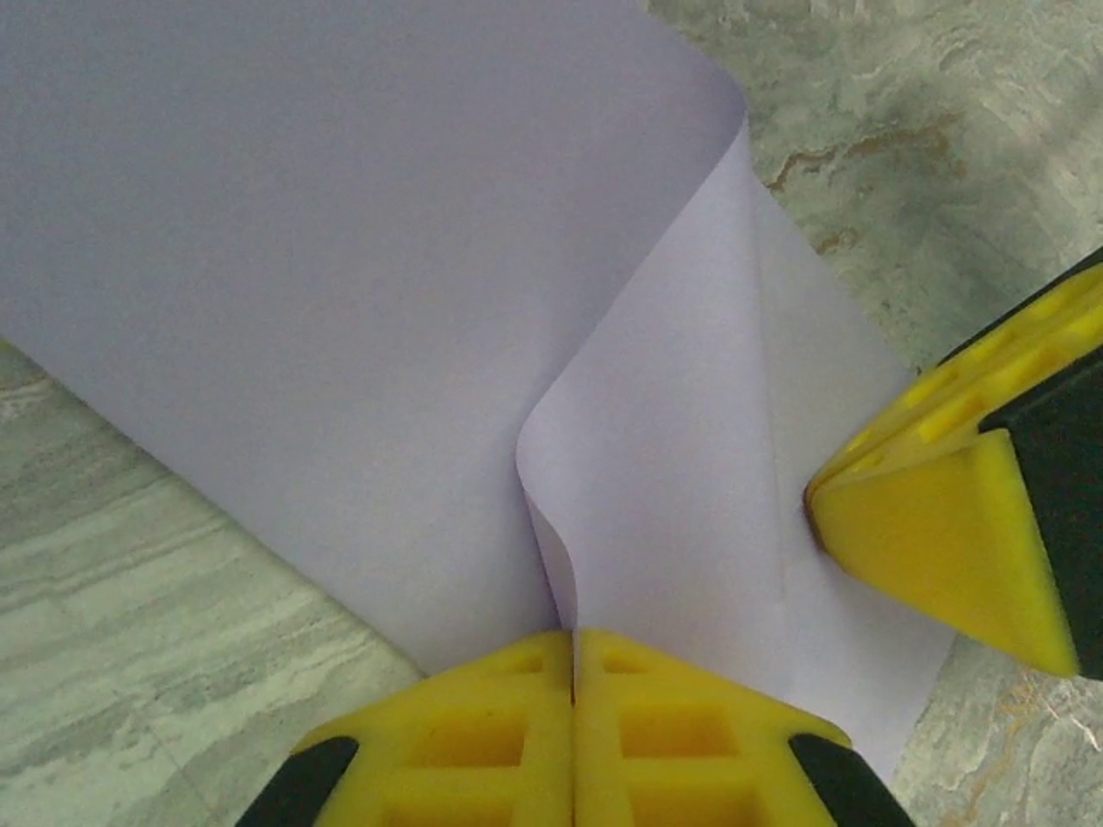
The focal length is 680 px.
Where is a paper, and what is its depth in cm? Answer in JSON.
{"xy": [316, 236], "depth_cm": 8.8}
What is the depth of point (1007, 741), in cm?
14.1
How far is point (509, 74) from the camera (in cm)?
10.1
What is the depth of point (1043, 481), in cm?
8.3
